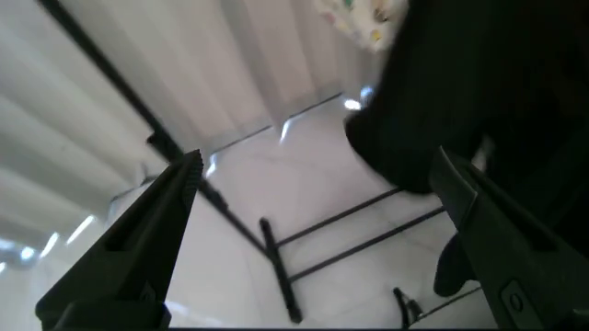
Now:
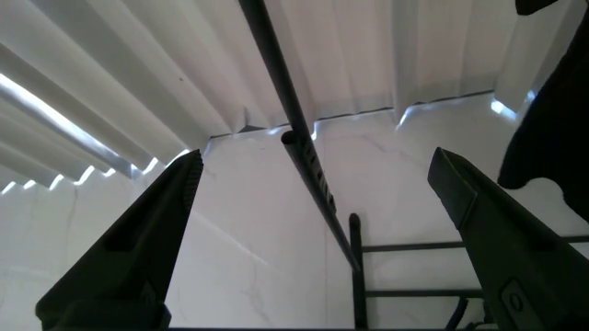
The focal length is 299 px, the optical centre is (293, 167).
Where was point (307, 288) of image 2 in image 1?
[239, 298]
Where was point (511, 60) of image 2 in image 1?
[341, 67]
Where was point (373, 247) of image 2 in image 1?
[285, 240]
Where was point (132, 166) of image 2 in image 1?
[26, 254]
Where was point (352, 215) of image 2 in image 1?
[262, 219]
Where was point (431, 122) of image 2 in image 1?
[305, 128]
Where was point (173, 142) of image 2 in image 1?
[72, 214]
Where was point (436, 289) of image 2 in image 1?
[343, 254]
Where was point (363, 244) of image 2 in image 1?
[277, 240]
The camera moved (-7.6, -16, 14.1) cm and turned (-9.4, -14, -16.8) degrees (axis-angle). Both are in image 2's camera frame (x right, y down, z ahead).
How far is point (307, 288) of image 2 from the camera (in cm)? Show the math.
Same point in image 1: (239, 298)
Lens distortion: small
Corrected for the turn = (239, 298) rotated by (9.4, 14, 16.8) degrees = (287, 232)
Parallax in y = 232 - 288 = -56 px
Pixels from centre = 232 - 167 = 65 px
Depth = (focal length × move down - pixels from centre × move ahead) / parallax = (299 × (-16) - 65 × 14.1) / (-56) = (-4784 - 916.5) / (-56) = -5700.5 / (-56) = 101.8 cm
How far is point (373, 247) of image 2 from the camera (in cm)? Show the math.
Same point in image 1: (285, 240)
Lens distortion: small
Corrected for the turn = (285, 240) rotated by (9.4, 14, 16.8) degrees = (344, 196)
Parallax in y = 196 - 247 = -51 px
Pixels from centre = 196 - 167 = 29 px
Depth = (focal length × move down - pixels from centre × move ahead) / parallax = (299 × (-16) - 29 × 14.1) / (-51) = (-4784 - 408.9) / (-51) = -5192.9 / (-51) = 101.8 cm
